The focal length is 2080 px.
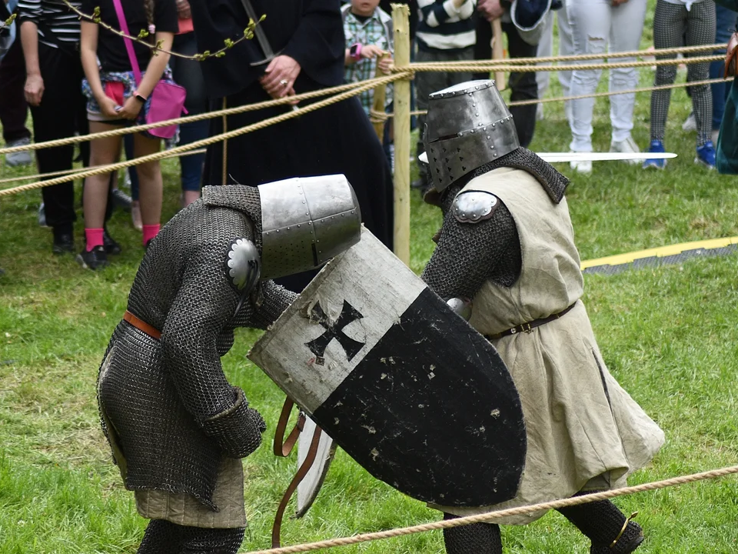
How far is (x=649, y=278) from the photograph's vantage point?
35.1ft

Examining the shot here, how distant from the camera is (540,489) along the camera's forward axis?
5.33m

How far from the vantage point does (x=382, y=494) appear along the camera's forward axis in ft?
23.5

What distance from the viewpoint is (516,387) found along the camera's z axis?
531 cm

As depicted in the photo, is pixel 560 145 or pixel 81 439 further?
pixel 560 145

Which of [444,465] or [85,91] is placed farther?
[85,91]

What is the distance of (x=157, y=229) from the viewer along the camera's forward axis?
38.8ft

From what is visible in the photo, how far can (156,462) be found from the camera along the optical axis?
5.09 m

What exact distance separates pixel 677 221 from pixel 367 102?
86.0 inches

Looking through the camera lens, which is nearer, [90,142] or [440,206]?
[440,206]

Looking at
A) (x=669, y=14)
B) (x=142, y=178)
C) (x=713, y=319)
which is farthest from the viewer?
(x=669, y=14)

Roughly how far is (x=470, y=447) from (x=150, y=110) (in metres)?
6.56

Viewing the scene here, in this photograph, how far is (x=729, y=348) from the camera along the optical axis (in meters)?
9.08

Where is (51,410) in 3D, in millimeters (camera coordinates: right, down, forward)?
(-1274, 534, 8337)

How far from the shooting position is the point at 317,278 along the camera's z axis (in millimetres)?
4884

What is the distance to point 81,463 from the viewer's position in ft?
24.9

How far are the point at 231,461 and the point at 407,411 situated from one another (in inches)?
23.4

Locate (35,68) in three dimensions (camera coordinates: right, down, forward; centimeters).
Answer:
(-188, -117, 1171)

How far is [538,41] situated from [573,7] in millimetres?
507

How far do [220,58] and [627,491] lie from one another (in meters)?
4.87

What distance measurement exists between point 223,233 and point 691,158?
1033 cm

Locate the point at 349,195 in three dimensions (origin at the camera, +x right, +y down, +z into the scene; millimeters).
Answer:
(-47, -196, 4965)

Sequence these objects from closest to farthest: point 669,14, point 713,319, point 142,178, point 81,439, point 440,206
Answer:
point 440,206 < point 81,439 < point 713,319 < point 142,178 < point 669,14
